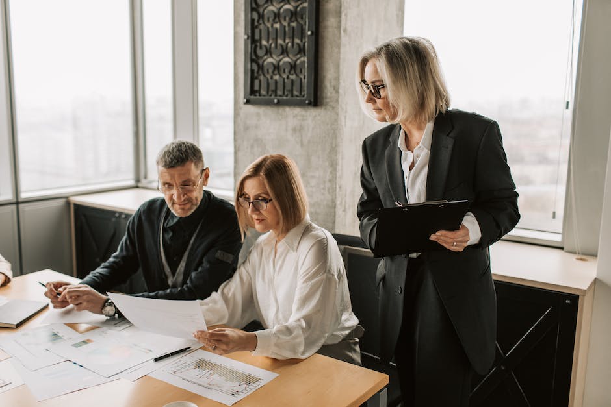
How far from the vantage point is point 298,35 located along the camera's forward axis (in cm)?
291

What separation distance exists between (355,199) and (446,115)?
131 cm

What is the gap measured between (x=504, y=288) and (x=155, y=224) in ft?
4.74

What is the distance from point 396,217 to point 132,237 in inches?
50.5

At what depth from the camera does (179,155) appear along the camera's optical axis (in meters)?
2.12

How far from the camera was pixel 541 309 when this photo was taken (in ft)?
7.30

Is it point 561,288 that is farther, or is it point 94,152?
point 94,152

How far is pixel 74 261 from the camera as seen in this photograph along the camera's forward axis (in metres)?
4.13

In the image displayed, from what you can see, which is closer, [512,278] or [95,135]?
[512,278]

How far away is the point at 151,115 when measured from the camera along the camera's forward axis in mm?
4410

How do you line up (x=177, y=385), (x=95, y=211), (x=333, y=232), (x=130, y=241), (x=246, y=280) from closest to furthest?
(x=177, y=385)
(x=246, y=280)
(x=130, y=241)
(x=333, y=232)
(x=95, y=211)

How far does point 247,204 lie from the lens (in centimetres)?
189

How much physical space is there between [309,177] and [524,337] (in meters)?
1.30

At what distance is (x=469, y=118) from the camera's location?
168 centimetres

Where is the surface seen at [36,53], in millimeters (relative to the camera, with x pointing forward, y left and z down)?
(3768, 1803, -1005)

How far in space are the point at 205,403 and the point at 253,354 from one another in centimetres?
25

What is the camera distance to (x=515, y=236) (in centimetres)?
288

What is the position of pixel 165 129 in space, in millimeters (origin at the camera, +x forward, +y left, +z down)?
(4355, 1084, -573)

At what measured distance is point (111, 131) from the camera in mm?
4359

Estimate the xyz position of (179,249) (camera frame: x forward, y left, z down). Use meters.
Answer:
(2.23, 0.50, 0.18)

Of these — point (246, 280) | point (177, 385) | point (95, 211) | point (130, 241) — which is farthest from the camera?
point (95, 211)

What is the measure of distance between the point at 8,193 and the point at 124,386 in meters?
2.79

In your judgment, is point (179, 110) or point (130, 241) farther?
point (179, 110)
